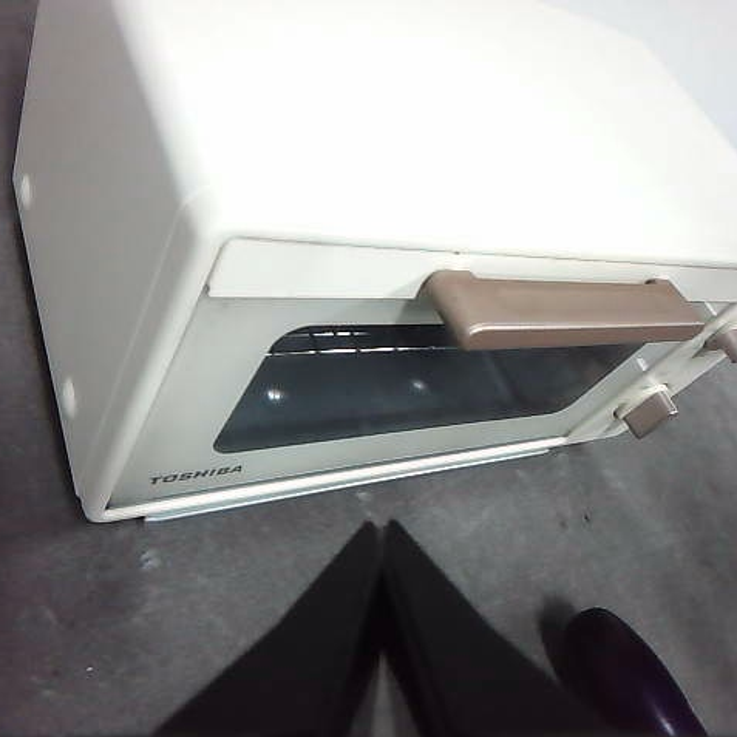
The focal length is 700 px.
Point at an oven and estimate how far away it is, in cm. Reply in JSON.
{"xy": [402, 232], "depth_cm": 21.2}
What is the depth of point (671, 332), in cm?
28.6
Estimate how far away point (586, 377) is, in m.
0.410
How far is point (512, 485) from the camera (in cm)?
46.8
